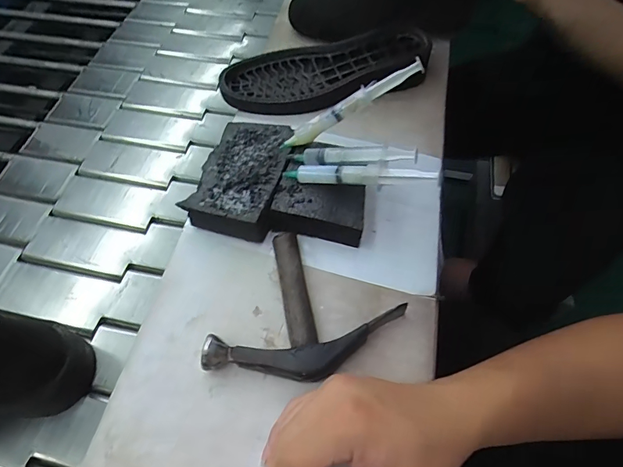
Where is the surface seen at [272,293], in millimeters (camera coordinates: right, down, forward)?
(-36, 55, 371)

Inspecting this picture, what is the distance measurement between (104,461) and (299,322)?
174 mm

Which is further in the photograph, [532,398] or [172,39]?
[172,39]

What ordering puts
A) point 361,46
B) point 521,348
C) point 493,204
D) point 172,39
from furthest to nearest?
point 493,204
point 172,39
point 361,46
point 521,348

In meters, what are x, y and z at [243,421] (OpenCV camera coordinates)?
(-0.052, 0.144, 0.312)

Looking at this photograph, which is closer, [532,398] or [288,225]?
[532,398]

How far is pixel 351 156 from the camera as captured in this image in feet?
1.262

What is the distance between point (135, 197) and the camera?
0.505 m

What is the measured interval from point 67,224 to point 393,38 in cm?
46.4

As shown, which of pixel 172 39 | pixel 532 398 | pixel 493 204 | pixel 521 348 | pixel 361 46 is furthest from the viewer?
pixel 493 204

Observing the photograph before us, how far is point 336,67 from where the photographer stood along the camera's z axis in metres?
0.518

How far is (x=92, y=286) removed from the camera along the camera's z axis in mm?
436

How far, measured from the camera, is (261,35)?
2.219 ft

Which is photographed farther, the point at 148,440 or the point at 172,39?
the point at 172,39

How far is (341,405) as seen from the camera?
24.4cm

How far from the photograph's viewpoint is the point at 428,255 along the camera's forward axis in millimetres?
402

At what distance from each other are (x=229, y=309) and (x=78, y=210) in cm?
27.5

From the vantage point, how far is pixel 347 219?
0.376m

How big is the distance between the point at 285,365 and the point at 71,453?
0.697 ft

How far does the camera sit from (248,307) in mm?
364

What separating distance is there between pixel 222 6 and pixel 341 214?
0.601 meters

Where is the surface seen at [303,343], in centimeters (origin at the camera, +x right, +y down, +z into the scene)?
(-0.7, 8.8, 32.6)

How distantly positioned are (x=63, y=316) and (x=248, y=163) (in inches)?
9.73
